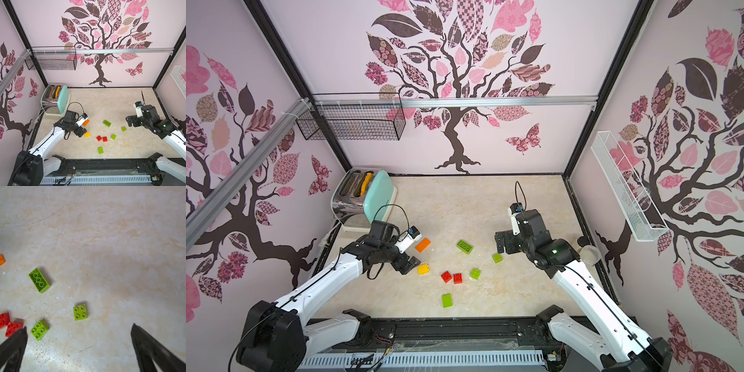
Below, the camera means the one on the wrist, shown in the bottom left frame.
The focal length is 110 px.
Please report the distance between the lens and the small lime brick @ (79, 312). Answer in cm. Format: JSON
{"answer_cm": 27.3}
